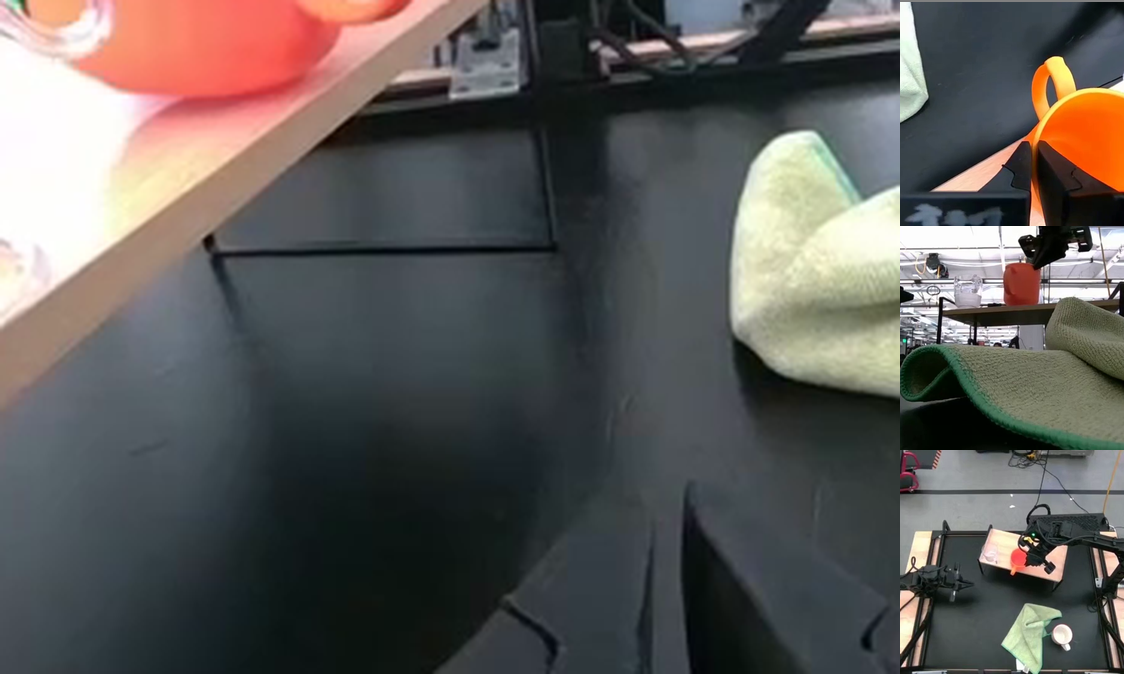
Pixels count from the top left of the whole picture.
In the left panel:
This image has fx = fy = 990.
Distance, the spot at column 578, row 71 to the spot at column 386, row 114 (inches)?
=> 5.7 in
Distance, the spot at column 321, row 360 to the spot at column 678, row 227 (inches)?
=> 7.8 in
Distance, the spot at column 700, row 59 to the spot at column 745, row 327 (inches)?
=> 15.3 in
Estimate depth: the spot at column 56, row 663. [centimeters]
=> 31.7 cm
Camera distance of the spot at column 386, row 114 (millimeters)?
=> 738 mm
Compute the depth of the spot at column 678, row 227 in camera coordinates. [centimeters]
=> 51.1 cm
